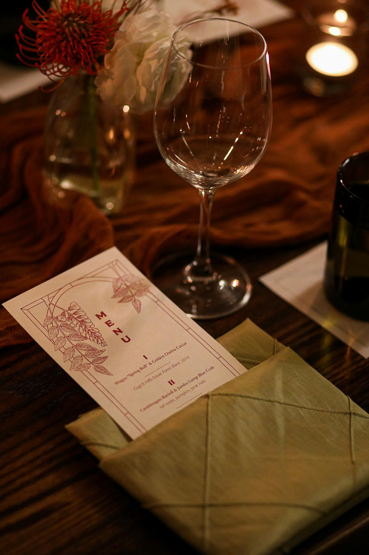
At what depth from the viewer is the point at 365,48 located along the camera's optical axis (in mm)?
1012

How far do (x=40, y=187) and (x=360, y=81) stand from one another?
0.53 m

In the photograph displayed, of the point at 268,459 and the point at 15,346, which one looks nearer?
the point at 268,459

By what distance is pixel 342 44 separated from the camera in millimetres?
998

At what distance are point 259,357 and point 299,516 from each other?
6.6 inches

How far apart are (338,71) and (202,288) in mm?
475

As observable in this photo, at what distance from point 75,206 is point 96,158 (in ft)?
0.19

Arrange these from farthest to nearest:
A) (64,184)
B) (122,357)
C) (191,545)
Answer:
(64,184), (122,357), (191,545)

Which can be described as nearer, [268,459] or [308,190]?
[268,459]

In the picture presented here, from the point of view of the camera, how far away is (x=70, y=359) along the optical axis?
2.00 feet

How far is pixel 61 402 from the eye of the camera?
23.6 inches

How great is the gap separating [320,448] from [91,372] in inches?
7.9

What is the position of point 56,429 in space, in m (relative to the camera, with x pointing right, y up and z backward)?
(-0.11, -0.13, -0.58)

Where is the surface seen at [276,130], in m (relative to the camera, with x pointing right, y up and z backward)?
(0.13, 0.20, -0.97)

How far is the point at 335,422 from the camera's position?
0.56m

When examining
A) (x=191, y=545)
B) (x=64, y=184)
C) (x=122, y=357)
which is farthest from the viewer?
(x=64, y=184)

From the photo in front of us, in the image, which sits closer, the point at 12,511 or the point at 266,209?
the point at 12,511

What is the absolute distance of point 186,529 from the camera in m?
0.48

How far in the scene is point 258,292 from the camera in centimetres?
73

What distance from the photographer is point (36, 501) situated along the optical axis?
524 millimetres

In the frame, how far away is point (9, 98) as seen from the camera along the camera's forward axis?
3.12ft

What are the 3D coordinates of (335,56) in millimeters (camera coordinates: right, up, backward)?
(221, 323, -1011)
